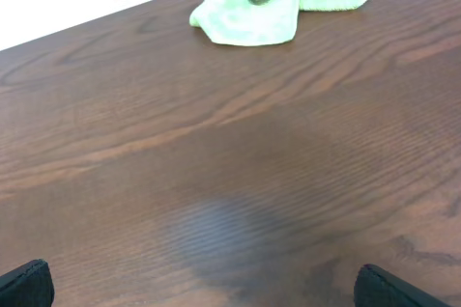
1. For alignment with the green cloth at (238, 23), what lateral step should the arm take, in cm? Answer in a sentence.
I'd say 5.1 cm to the right.
2. By how much should the gripper move forward to bring its tips level with the green cloth at (238, 23), in cm? Tell me briefly.
Close to 41.9 cm.
